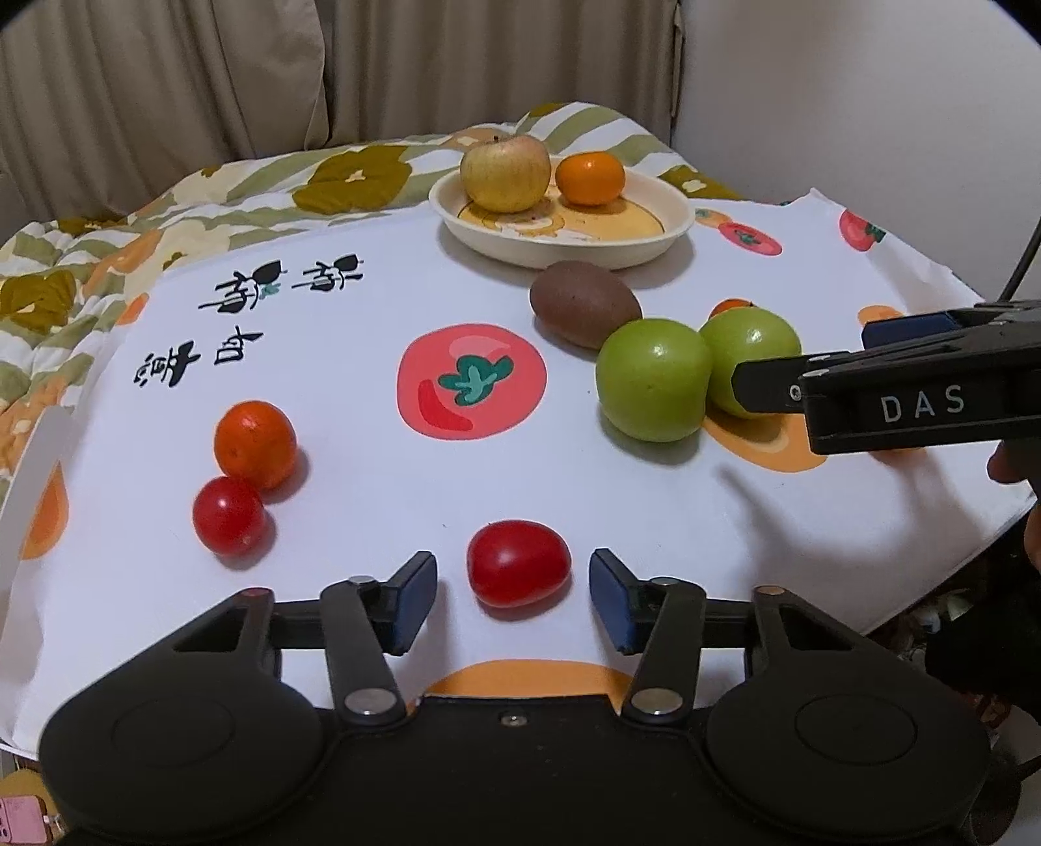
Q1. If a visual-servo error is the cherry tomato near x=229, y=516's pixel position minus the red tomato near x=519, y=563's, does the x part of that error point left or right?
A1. left

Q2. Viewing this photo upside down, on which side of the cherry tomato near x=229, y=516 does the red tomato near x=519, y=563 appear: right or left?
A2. left

